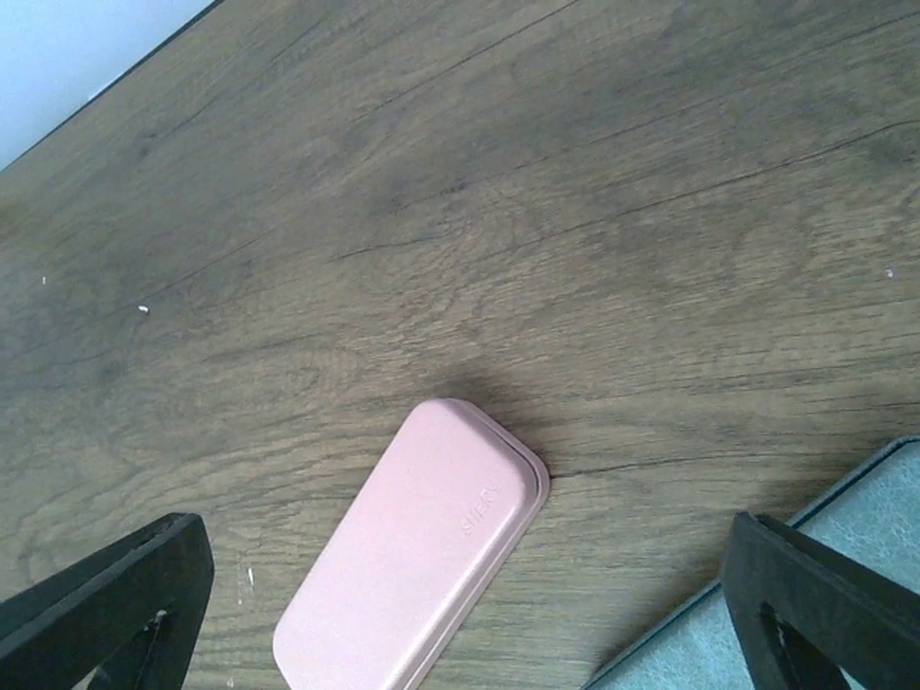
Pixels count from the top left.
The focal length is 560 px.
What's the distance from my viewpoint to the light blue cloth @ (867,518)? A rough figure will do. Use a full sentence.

In this image, the depth of the light blue cloth is roughly 165 millimeters.

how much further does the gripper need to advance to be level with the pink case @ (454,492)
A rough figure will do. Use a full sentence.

The fingertips would draw even with the pink case after a forward move of 120 millimeters.

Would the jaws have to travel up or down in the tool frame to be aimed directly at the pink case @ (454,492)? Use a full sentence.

In the tool frame, the vertical direction toward the pink case @ (454,492) is down.

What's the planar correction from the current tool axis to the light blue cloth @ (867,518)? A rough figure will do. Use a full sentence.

To center the light blue cloth @ (867,518) on the tool axis, the gripper moves 120 millimeters to the right and 45 millimeters down.

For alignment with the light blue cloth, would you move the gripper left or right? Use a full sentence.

Relative to the end effector, the light blue cloth falls on the right.

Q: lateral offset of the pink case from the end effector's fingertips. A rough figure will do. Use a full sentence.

The arm's lateral step to align the jaws with the pink case is 4 millimeters to the left.

